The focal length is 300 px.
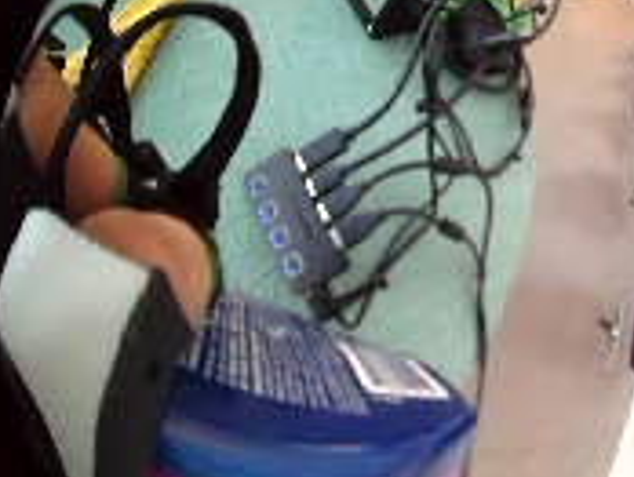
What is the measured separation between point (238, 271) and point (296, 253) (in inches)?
1.89

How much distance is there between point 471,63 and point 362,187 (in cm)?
17.6

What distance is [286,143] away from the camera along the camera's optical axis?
0.708 ft

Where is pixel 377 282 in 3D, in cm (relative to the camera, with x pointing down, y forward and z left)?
(3.1, 20.7, -4.1)

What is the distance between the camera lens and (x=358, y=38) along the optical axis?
222mm

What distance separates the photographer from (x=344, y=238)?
0.564 feet

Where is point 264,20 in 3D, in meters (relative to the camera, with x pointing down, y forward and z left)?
(-0.169, 0.209, 0.064)

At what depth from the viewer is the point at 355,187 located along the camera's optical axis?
0.572 feet

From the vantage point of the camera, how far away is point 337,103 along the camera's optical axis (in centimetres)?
22.1

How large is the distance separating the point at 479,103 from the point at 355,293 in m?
0.209

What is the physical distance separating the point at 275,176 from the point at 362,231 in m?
0.067

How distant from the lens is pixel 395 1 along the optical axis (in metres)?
0.181

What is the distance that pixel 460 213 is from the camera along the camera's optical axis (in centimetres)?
22.8

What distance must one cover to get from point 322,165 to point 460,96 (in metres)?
0.098

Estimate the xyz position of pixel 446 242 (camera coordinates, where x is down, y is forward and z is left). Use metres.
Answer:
(0.004, 0.226, -0.104)

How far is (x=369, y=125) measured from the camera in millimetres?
184

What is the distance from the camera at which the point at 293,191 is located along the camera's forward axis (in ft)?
0.611

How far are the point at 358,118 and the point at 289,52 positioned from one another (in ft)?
0.262
